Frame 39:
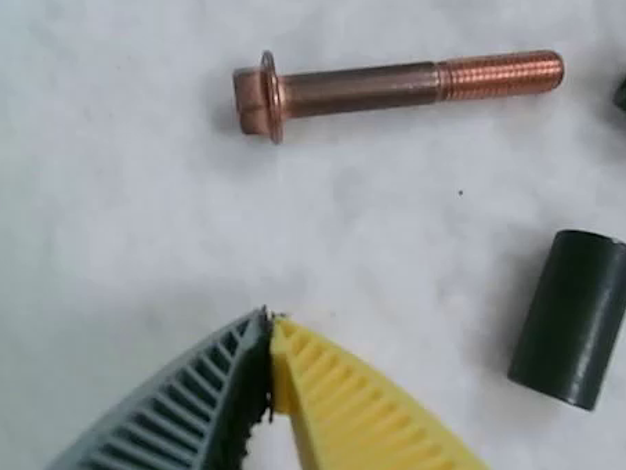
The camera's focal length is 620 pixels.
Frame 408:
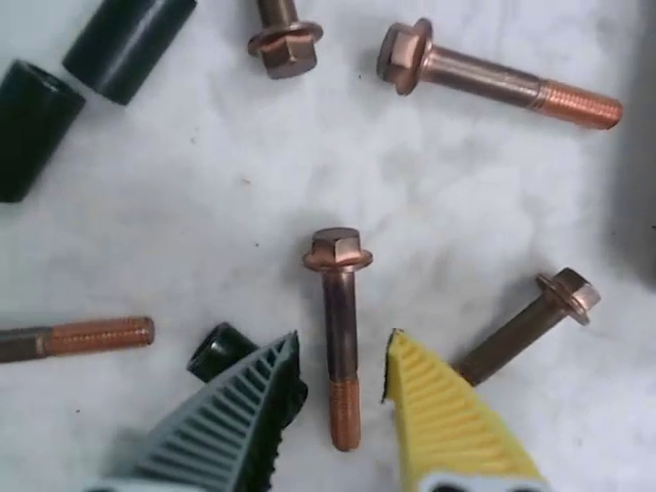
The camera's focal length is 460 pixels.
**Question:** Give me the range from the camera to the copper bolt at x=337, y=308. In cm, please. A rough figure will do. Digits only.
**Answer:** 14

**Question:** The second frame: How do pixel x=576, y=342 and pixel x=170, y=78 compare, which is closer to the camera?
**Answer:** pixel x=170, y=78

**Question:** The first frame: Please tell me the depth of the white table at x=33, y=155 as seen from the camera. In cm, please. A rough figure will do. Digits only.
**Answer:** 15

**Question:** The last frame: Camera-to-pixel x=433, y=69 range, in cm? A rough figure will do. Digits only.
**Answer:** 12

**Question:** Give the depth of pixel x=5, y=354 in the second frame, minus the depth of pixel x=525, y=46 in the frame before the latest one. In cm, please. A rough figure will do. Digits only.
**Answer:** -2

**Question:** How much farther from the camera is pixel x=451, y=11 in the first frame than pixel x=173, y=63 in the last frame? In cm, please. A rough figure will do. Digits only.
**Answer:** 2

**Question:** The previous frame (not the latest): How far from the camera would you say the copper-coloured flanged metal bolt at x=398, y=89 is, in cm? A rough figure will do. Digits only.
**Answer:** 14

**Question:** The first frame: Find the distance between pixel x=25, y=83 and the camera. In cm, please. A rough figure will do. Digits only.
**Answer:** 15

